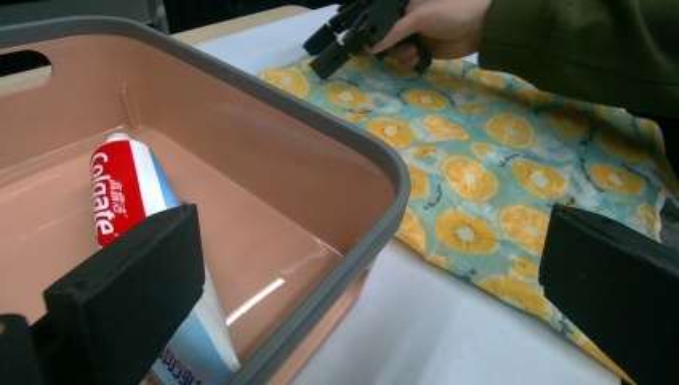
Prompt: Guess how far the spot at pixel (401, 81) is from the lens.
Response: about 40 cm

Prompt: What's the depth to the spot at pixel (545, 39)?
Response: about 32 cm

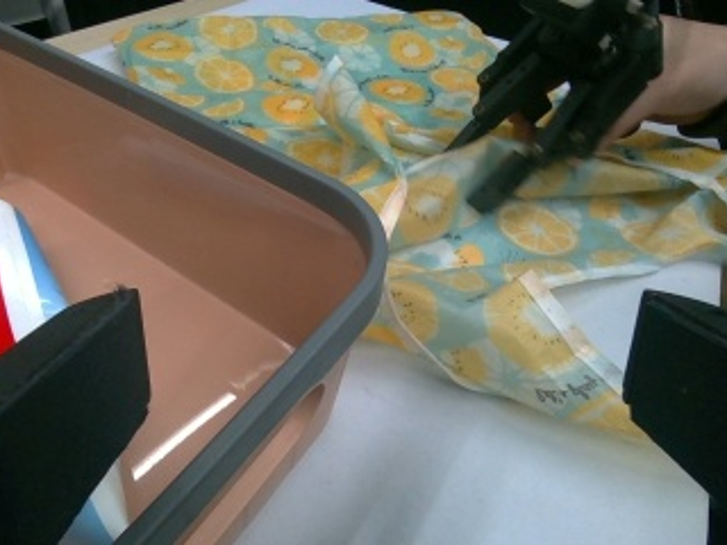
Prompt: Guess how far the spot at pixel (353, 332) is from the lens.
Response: about 13 cm

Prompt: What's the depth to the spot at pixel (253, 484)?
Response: about 13 cm

